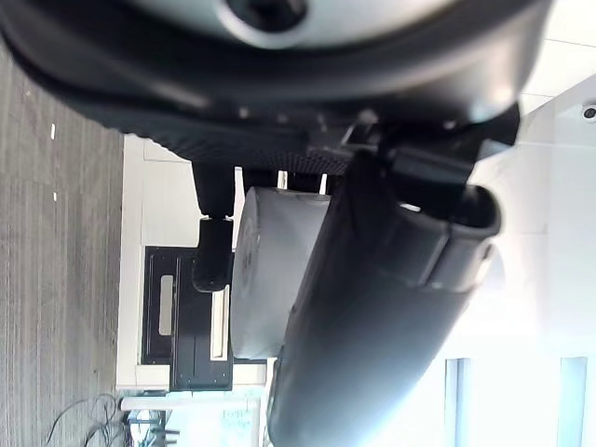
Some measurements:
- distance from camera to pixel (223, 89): 1.7 inches
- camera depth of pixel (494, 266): 3.7 inches
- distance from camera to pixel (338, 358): 2.5 inches
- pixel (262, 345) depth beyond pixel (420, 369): 1.3 inches
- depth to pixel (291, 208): 4.0 inches
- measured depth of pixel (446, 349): 4.0 inches
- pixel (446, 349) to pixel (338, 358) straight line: 2.3 inches
